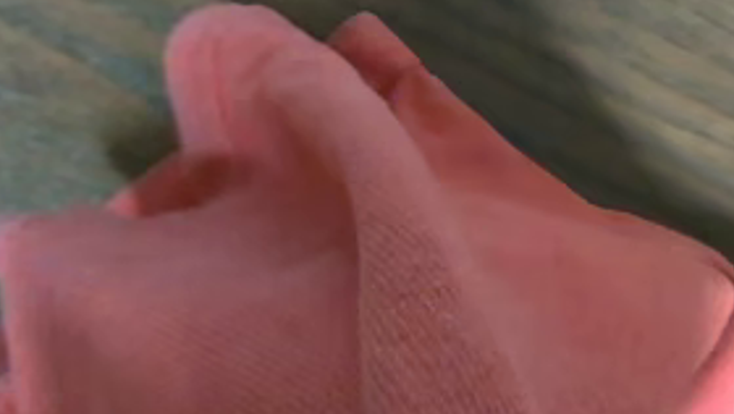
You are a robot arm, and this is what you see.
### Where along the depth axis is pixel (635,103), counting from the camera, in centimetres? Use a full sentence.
The camera is separated from pixel (635,103) by 22.5 centimetres.

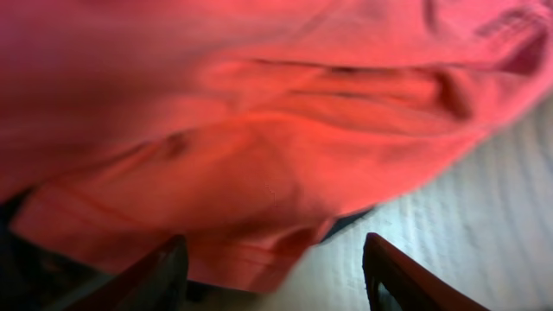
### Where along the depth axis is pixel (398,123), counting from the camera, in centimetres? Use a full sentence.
The camera is separated from pixel (398,123) by 11.0 centimetres.

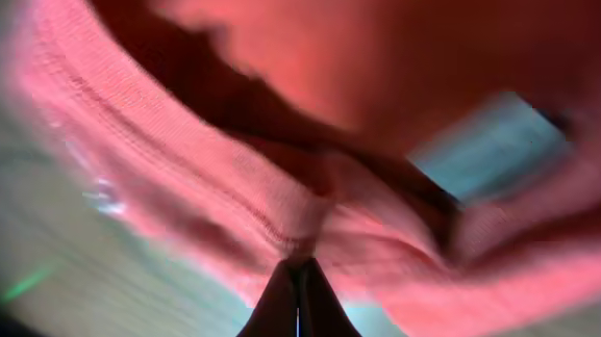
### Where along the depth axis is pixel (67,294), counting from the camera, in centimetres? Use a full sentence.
The camera is separated from pixel (67,294) by 25.1 centimetres.

